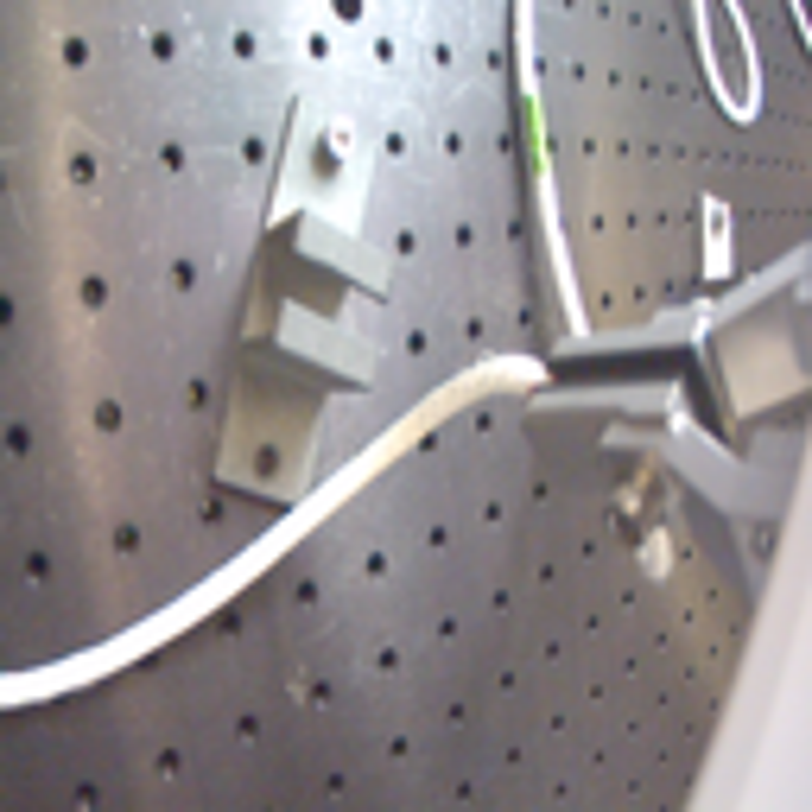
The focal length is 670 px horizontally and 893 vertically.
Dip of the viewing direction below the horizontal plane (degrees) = 55
